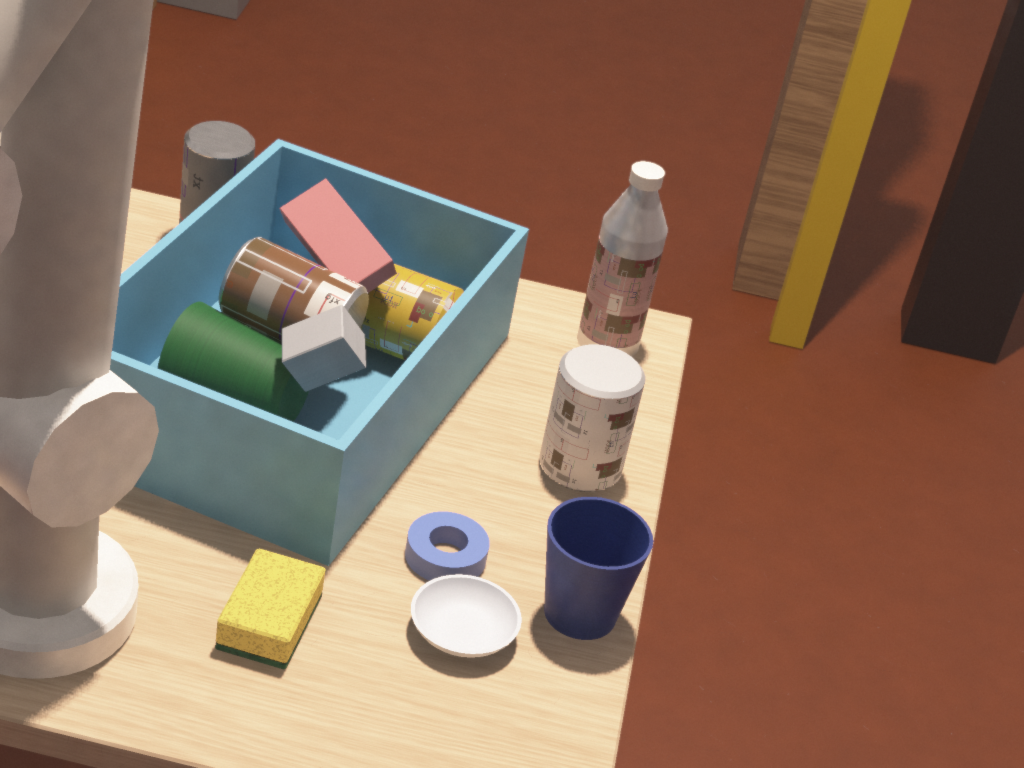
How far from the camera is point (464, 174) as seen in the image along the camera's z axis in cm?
352.6

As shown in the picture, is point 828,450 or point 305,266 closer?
point 305,266

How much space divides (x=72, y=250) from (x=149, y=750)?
0.370 metres

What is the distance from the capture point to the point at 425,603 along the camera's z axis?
1461 millimetres

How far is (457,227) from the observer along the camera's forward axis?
173.5 centimetres

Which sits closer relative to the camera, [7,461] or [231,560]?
[7,461]

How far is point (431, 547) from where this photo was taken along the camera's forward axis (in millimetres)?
1502

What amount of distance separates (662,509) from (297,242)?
1.154 m

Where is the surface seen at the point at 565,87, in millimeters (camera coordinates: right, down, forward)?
(111, -613, 3869)

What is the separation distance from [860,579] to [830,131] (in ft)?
2.406

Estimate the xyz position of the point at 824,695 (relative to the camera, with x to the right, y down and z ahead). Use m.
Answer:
(0.429, 0.428, 2.571)

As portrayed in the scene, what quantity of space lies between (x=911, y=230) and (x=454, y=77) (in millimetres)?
971

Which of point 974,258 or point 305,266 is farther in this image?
point 974,258

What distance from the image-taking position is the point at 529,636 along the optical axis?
146.7 centimetres

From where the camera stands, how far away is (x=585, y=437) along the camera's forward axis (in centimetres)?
157.8

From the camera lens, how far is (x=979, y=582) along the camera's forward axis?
9.237 feet

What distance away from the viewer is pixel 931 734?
8.346 feet
